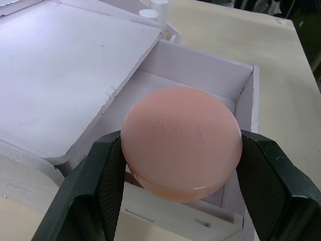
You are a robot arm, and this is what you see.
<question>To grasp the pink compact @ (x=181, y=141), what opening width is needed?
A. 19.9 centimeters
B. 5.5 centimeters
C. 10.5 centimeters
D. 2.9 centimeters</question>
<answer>B</answer>
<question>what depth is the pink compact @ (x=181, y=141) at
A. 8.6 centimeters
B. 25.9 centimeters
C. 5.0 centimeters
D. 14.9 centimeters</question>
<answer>A</answer>
